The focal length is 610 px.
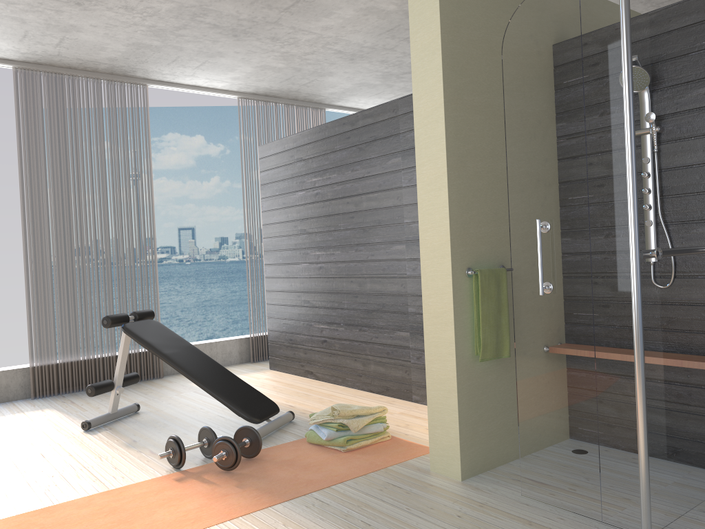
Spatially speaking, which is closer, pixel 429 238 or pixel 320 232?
pixel 429 238

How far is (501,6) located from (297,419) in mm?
2732

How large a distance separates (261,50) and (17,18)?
5.74 ft

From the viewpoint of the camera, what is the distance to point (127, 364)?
5.57 metres

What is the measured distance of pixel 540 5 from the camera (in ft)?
7.83

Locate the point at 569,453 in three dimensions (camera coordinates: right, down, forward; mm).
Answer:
(847, 737, 2380)

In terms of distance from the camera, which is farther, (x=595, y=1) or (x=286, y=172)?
(x=286, y=172)

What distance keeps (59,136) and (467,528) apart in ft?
15.2

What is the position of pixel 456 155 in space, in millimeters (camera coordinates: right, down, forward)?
(478, -503, 2816)

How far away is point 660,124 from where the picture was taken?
2.25 meters

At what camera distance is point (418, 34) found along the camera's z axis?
9.43ft

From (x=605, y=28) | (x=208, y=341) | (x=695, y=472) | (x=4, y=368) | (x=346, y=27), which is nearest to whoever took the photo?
(x=605, y=28)

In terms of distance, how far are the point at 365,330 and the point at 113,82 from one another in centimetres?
319

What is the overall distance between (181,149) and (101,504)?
33.3 metres

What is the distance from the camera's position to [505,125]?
2.54 m

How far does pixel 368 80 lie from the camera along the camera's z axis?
6017 millimetres

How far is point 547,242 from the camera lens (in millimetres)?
2411

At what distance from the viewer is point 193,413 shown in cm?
430

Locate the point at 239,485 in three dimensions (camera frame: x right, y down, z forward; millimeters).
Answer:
(-531, 1041, 2879)

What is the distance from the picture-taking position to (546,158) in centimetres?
240

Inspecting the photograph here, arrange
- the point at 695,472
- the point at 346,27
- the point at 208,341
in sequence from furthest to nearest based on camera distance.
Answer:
the point at 208,341
the point at 346,27
the point at 695,472

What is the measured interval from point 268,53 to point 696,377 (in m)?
4.01

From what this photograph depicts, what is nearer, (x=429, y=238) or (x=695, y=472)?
(x=695, y=472)
